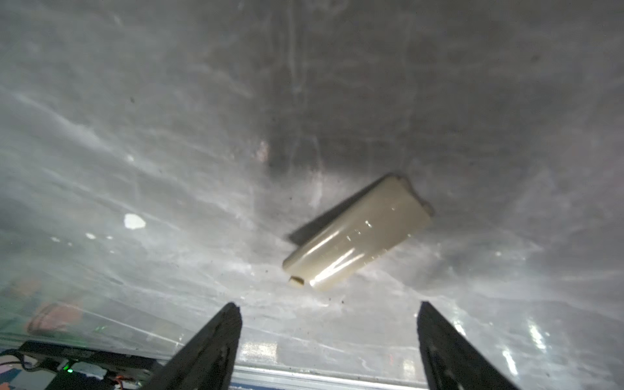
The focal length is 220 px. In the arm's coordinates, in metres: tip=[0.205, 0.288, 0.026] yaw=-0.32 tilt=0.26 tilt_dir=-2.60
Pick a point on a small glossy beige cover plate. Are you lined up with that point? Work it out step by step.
Small glossy beige cover plate: at (357, 236)
Where the gripper would land: (328, 287)
Error right in the image ≈ 0.010 m
Error up in the image ≈ 0.035 m
Image right, in the arm's axes = (cos(yaw), sin(yaw)) = (cos(-0.32), sin(-0.32)) = (0.949, -0.315)
Image up, in the arm's axes = (-sin(yaw), cos(yaw)) = (0.315, 0.949)
Move = error right * image right + error up * image up = 0.010 * (0.949, -0.315) + 0.035 * (0.315, 0.949) = (0.021, 0.030) m
Goal = tip + move = (0.205, 0.288) + (0.021, 0.030) = (0.226, 0.318) m
Length of the move = sqrt(0.021^2 + 0.030^2) = 0.037 m
Lined up (within 0.02 m)? 0.037 >= 0.02, so no
